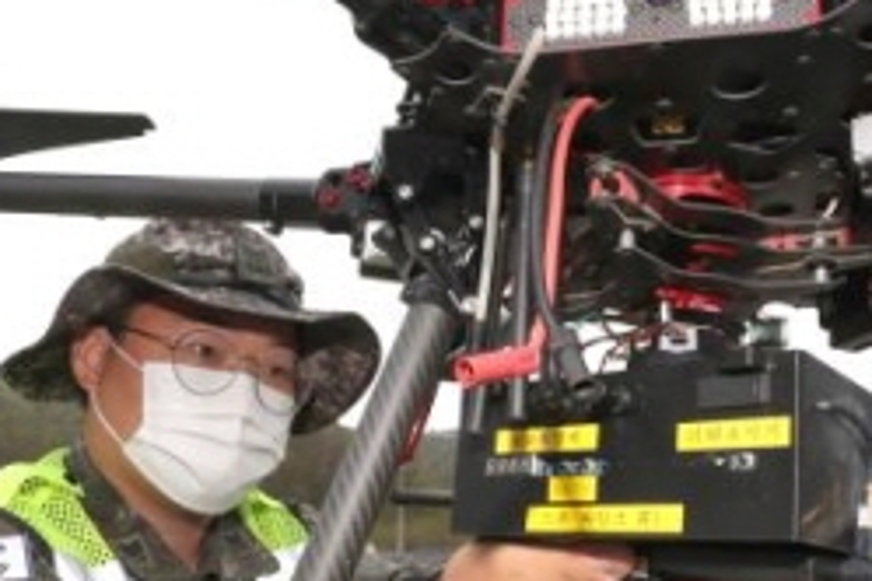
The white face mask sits 108.6 centimeters from the camera.
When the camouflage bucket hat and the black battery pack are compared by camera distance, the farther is the camouflage bucket hat.
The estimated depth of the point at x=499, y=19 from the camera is 67.1 centimeters.
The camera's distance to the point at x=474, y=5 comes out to 67.3 centimeters.
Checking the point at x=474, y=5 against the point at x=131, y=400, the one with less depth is the point at x=474, y=5.
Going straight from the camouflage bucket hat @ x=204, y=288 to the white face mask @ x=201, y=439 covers 13.1 centimeters.
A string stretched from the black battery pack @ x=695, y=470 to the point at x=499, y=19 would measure 26.2 centimeters.
